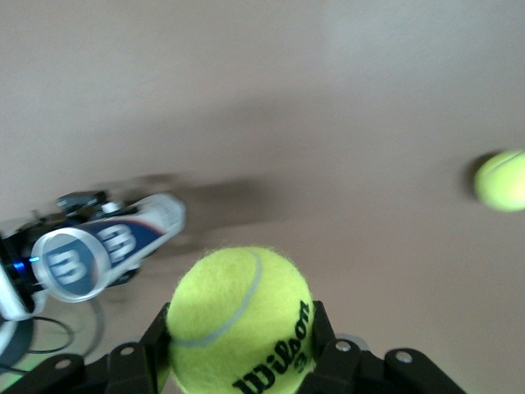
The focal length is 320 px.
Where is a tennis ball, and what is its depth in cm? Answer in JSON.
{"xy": [239, 316], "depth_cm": 11.2}
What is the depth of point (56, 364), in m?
0.101
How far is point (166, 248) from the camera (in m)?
0.538
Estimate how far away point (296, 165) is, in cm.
44.6
